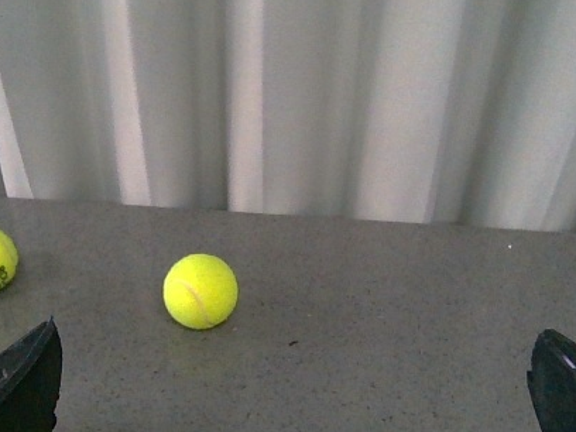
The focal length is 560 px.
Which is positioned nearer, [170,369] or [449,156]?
[170,369]

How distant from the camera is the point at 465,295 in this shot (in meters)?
0.59

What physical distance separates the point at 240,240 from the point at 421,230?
0.22m

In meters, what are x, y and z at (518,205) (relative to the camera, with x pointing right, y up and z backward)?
(0.283, 0.013, -0.716)

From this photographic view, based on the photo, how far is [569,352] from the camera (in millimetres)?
94

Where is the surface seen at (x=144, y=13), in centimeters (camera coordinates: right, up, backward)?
(-15.2, 21.5, -58.5)

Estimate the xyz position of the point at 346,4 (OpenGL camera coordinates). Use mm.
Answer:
(62, 227, -610)

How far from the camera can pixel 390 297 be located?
1.904 ft

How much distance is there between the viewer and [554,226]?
737 millimetres

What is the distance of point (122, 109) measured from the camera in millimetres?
649

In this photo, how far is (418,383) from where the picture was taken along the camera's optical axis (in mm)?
479

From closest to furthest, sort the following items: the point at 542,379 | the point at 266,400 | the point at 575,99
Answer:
the point at 542,379 < the point at 266,400 < the point at 575,99

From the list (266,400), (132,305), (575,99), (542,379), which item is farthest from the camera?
(575,99)

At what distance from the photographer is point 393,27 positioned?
60.3 centimetres

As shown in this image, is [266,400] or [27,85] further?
[27,85]

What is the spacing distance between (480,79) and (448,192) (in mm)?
146

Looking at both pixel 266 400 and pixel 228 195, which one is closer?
pixel 266 400

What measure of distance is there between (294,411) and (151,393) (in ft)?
0.38

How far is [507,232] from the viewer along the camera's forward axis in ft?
2.32

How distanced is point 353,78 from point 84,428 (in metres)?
0.46

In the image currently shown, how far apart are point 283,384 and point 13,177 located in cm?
45.6

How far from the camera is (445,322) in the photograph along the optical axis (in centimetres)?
55.3

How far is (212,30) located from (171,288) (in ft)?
0.99
